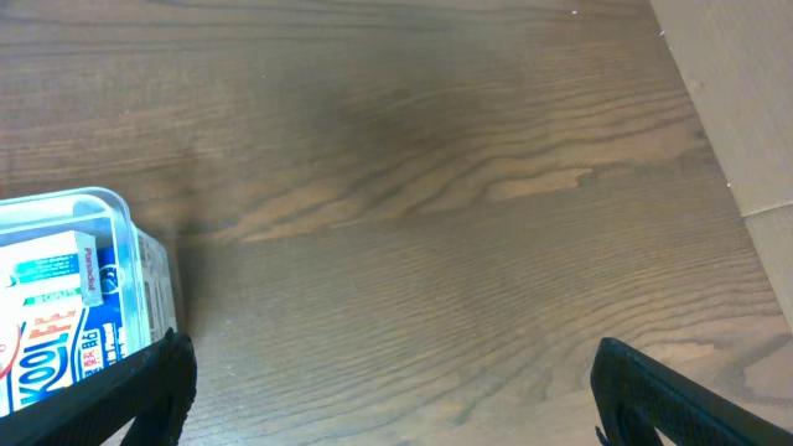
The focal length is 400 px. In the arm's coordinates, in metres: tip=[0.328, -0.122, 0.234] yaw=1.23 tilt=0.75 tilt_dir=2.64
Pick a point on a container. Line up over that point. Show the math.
Container: at (37, 378)
Going straight down, the gripper lands at: (349, 355)
Offset right in the picture ≈ -0.205 m
Offset up in the picture ≈ -0.015 m
Picture right, in the arm's axes = (cos(yaw), sin(yaw)) = (cos(1.23), sin(1.23)) = (0.334, 0.942)
Picture up, in the arm's axes = (-sin(yaw), cos(yaw)) = (-0.942, 0.334)
Move = offset right * picture right + offset up * picture up = -0.205 * (0.334, 0.942) + (-0.015) * (-0.942, 0.334) = (-0.054, -0.198) m
New position = tip + move = (0.328, -0.122) + (-0.054, -0.198) = (0.274, -0.320) m
Distance to move = sqrt((-0.054)^2 + (-0.198)^2) = 0.205 m
Lined up before the move (within 0.02 m)? 0.205 >= 0.02, so no
